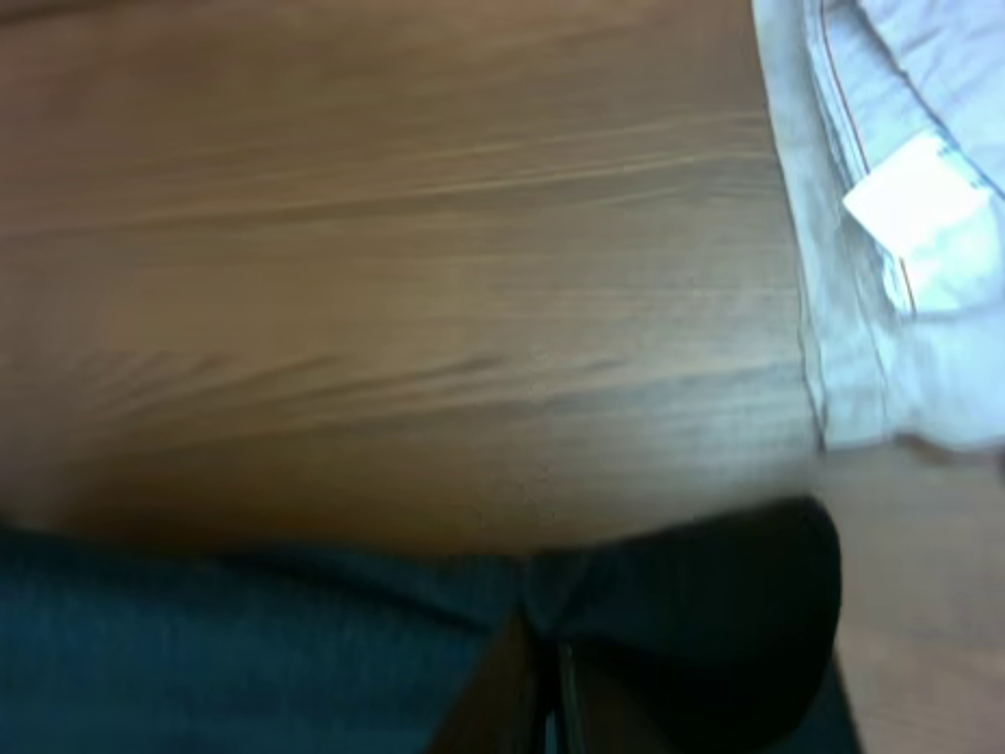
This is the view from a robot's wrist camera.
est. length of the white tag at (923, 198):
6.3 centimeters.
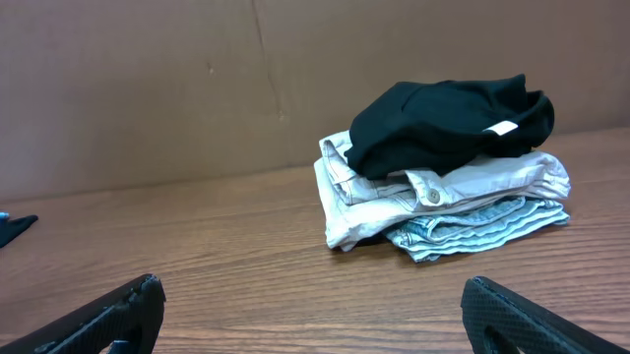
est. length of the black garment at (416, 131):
24.1 centimeters.
